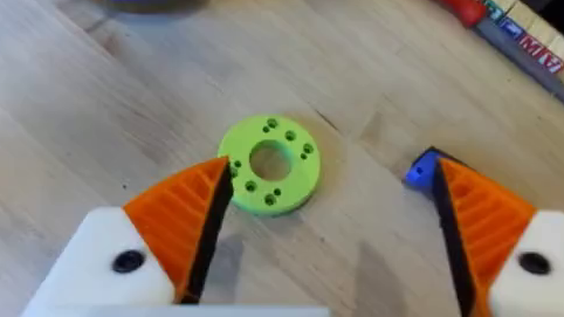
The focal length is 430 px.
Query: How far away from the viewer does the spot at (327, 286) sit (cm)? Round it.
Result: 35 centimeters
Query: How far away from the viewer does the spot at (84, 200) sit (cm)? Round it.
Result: 35 centimeters
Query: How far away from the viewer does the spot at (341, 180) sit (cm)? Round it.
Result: 39 centimeters
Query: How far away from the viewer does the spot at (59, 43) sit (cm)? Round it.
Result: 39 centimeters
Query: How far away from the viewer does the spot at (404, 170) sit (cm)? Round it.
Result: 40 centimeters
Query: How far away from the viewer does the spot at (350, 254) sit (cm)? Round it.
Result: 37 centimeters
